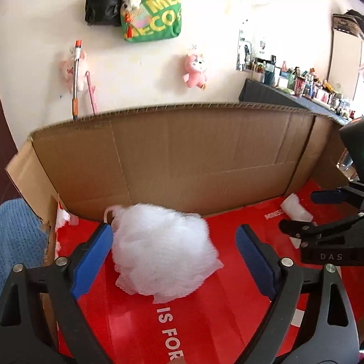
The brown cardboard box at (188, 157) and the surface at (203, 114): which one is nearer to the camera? The brown cardboard box at (188, 157) and the surface at (203, 114) differ in depth, and the closer of them is the surface at (203, 114).
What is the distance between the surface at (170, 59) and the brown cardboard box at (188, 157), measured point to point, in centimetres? In the real scene, the surface at (170, 59) and the brown cardboard box at (188, 157) are separated by 104.1 cm, point to point.
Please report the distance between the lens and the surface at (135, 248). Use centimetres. The surface at (135, 248) lies at roughly 11.7 cm from the camera.
